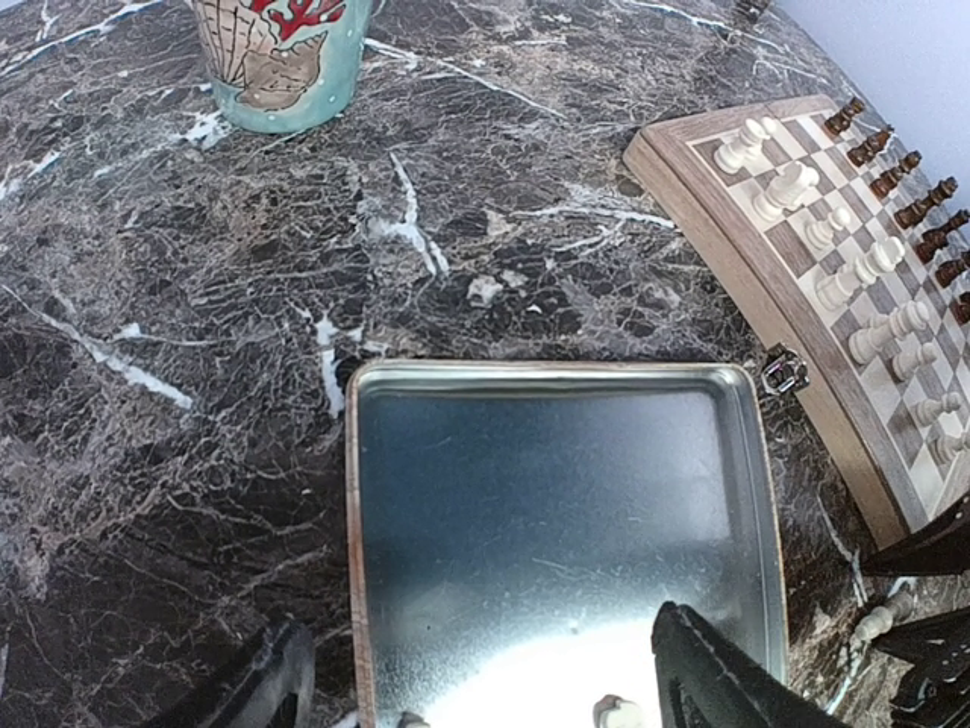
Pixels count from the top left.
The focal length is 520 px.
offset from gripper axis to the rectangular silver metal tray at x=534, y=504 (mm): 19 to the right and 33 down
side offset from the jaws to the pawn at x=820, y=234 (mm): 193 to the right
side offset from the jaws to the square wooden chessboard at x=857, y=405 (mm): 189 to the right
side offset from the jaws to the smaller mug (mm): 82 to the left
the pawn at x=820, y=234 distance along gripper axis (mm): 190
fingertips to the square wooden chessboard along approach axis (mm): 123
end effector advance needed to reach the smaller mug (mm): 151
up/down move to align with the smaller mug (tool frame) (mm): 130 up
